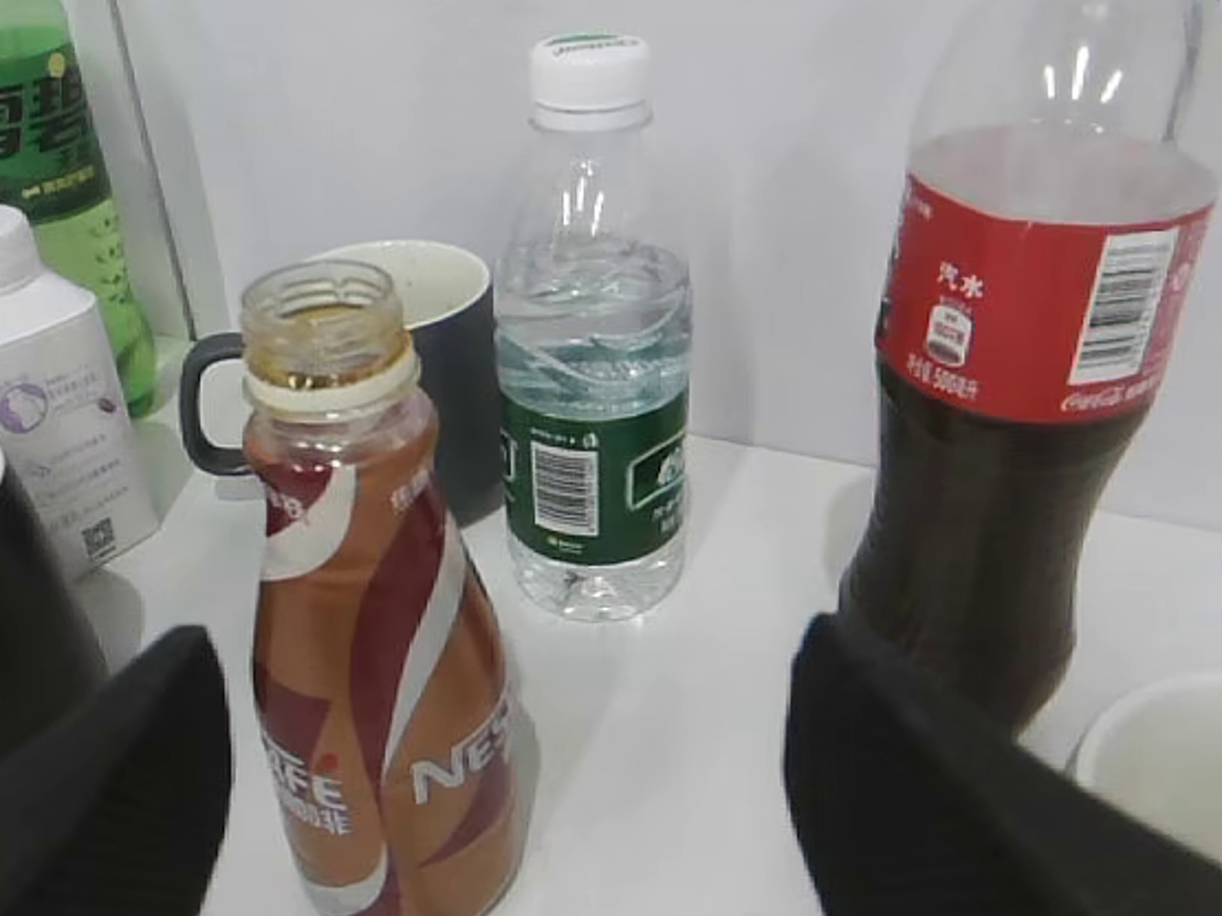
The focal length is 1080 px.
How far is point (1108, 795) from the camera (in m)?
0.194
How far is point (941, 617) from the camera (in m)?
0.272
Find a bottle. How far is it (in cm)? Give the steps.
Pixel: (593, 285)
Opposite edges: (593, 36), (593, 619)
Span in the image = 619 - 36 = 583 px
Actual span ≈ 16.9 cm
Depth = focal length × actual span / span in the image = 1080 × 16.9 / 583 = 31.3 cm
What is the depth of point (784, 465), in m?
0.412
